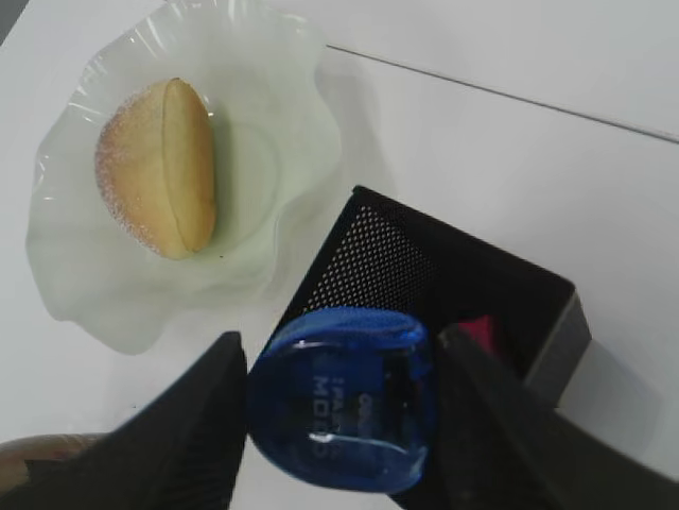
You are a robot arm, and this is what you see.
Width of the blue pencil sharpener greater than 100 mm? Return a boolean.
false
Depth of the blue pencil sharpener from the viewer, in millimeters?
107 mm
